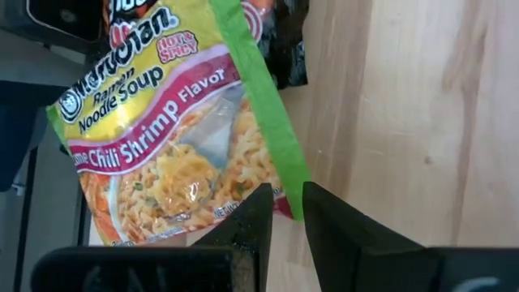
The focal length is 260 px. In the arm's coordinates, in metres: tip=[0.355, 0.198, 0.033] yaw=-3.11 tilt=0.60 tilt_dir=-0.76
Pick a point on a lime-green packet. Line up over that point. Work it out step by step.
Lime-green packet: pixel (175, 129)
Where the gripper would land: (287, 190)
Gap right in the image ~ -0.047 m
Gap up in the image ~ 0.027 m
Image right, in the arm's axes = (cos(yaw), sin(yaw)) = (cos(-3.11), sin(-3.11)) = (-1.000, -0.032)
Image up, in the arm's axes = (-sin(yaw), cos(yaw)) = (0.032, -1.000)
Move = gap right * image right + gap up * image up = -0.047 * (-1.000, -0.032) + 0.027 * (0.032, -1.000) = (0.048, -0.025) m
Goal = tip + move = (0.355, 0.198) + (0.048, -0.025) = (0.403, 0.173) m
Length of the move = sqrt(0.048**2 + (-0.025)**2) = 0.054 m
Lined up already (within 0.02 m)? 0.054 >= 0.02, so no
